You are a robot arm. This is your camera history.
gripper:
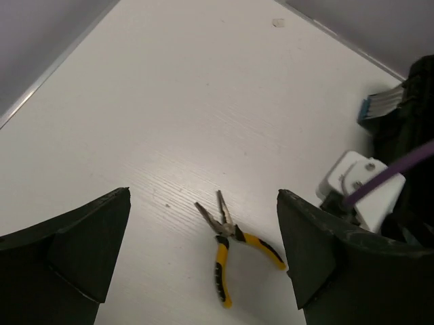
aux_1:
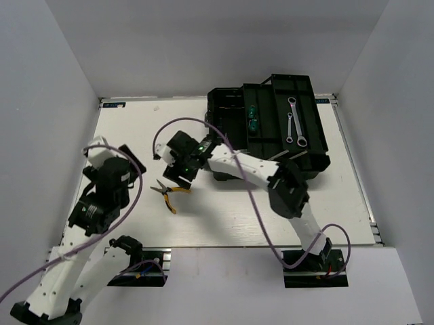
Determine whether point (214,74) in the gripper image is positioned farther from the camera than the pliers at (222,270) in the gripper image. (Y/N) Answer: Y
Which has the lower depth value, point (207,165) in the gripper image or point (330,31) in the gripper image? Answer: It looks like point (207,165) in the gripper image is nearer.
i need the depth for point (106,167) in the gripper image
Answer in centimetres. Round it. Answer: 38 cm or so.
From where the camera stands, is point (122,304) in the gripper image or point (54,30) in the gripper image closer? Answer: Point (122,304) in the gripper image is the nearer one.
